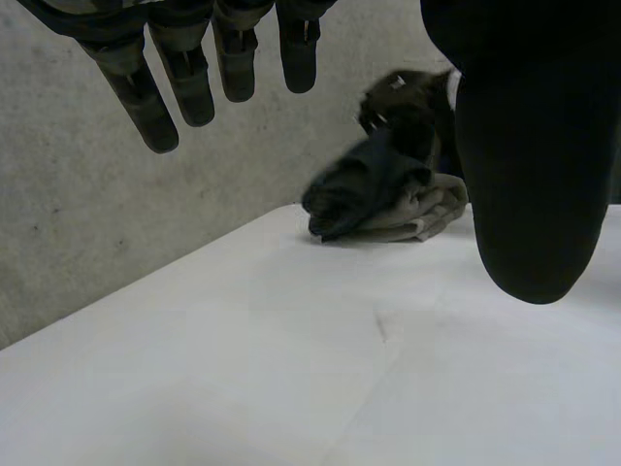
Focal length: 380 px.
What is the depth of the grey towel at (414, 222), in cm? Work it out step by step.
True size ≈ 7.9 cm
Opposite edges: (397, 200), (427, 238)
Size in pixels = √((427 - 397)² + (238 - 200)²) = 48 px
Depth = focal length · true size / size in pixels = 380 · 7.9 / 48 = 62.5 cm
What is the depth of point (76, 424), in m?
0.364
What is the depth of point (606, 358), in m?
0.312
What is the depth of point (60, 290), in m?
0.621
